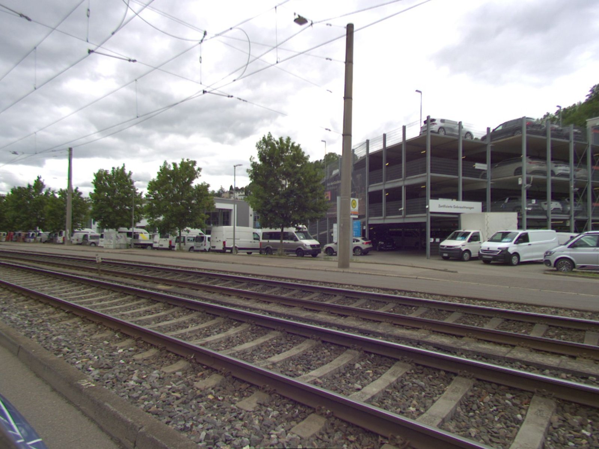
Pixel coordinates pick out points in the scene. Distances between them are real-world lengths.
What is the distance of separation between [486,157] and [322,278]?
844 inches

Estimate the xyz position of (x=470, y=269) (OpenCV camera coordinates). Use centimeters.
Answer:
(877, 224, 1913)

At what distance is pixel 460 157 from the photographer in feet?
100

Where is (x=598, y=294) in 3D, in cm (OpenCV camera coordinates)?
(884, 201, 1104)

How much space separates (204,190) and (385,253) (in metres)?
16.6

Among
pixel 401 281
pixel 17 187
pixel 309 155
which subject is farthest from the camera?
pixel 17 187

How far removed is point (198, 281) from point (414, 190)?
26884 mm

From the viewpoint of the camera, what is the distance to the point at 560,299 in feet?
30.4

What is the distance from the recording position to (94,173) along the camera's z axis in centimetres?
3916

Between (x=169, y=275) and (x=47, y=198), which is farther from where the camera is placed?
(x=47, y=198)

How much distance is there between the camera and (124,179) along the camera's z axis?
39.8 meters

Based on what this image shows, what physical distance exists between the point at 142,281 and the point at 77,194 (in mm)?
45715

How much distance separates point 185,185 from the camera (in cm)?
3235

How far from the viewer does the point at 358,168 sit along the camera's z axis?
36364 mm

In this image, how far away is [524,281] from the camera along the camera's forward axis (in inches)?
536

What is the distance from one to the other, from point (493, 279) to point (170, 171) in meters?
25.5

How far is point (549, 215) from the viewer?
2615 centimetres

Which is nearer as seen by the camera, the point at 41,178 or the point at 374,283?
the point at 374,283

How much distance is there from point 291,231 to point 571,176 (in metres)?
21.1

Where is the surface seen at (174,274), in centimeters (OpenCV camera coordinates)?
(-429, 166, 1287)

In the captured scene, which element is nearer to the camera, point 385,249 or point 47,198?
point 385,249

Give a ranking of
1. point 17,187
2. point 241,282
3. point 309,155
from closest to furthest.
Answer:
point 241,282, point 309,155, point 17,187

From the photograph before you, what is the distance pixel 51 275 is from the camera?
11.7m
